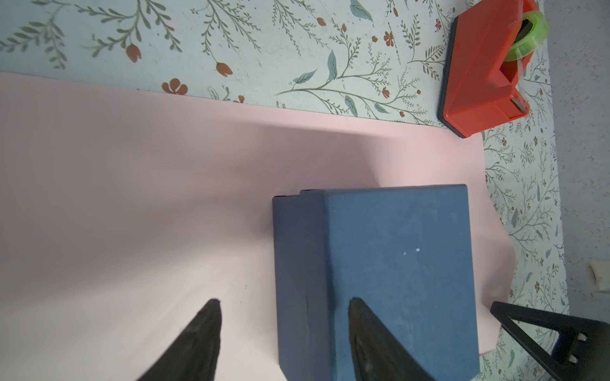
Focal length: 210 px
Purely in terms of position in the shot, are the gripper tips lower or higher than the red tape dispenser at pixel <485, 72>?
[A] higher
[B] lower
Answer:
B
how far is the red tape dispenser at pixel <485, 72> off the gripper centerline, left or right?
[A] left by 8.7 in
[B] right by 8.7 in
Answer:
B
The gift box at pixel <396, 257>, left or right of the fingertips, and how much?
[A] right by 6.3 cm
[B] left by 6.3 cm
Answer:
A
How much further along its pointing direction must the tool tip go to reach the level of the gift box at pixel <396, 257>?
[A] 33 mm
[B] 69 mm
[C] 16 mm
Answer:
A
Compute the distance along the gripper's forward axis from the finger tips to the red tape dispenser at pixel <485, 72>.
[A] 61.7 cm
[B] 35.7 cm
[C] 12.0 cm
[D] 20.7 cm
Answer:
D
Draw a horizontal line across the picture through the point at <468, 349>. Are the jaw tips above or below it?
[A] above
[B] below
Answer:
A
